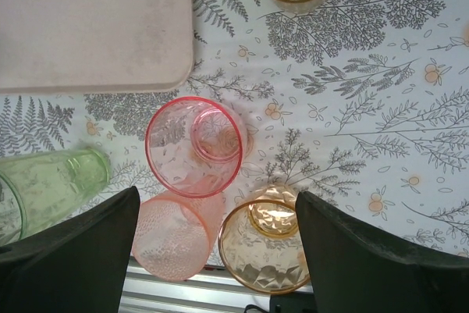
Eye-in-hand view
Prompt: Tell me whether the green tumbler near <22, 195> is left or right of the end effector.
Response: left

Prompt: Forward distance along the tool axis, fingertips to the green tumbler near <22, 195> (cm)? Digits only.
Response: 5.3

